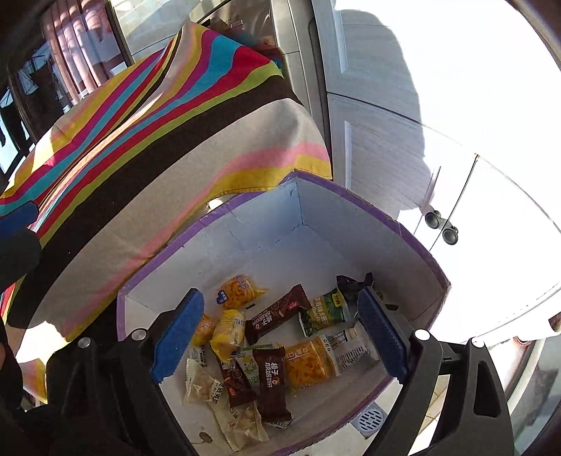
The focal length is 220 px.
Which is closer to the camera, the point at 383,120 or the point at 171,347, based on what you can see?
the point at 171,347

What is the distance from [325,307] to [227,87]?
31.6cm

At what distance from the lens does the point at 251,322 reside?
27.0cm

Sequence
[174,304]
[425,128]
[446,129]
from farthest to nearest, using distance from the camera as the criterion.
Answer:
1. [174,304]
2. [425,128]
3. [446,129]

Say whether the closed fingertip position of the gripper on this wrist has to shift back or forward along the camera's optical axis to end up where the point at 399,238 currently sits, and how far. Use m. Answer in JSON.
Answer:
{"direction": "forward", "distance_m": 0.073}

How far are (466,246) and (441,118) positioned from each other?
0.187 meters

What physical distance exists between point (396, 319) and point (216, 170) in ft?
0.709

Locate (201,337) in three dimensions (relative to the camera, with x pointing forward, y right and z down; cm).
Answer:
(25.2, -10.8, 14.0)

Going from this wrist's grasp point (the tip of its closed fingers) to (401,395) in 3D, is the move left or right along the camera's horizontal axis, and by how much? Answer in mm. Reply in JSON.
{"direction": "right", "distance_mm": 34}

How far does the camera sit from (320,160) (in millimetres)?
312

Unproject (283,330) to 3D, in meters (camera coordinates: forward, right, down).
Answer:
(0.263, 0.002, 0.128)

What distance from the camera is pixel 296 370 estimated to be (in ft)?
0.675

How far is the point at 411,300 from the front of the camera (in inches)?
8.52

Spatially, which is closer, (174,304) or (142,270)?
(142,270)

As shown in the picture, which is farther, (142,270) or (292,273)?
(292,273)

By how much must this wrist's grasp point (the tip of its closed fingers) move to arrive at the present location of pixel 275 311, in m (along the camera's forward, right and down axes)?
(0.133, -0.009, 0.063)

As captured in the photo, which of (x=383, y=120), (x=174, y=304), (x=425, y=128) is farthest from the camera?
(x=174, y=304)

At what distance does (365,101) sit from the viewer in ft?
0.857

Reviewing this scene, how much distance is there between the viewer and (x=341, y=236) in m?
0.292

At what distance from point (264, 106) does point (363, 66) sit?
0.167 metres

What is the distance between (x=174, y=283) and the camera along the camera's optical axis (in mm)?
272

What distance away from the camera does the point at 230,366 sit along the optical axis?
22.8 centimetres

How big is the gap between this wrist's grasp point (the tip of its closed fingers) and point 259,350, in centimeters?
12.7

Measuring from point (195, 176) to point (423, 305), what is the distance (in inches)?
11.29

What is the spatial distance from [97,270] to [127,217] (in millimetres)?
81

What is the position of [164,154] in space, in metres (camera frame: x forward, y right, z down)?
(0.172, -0.110, -0.074)

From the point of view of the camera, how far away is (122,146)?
0.697 feet
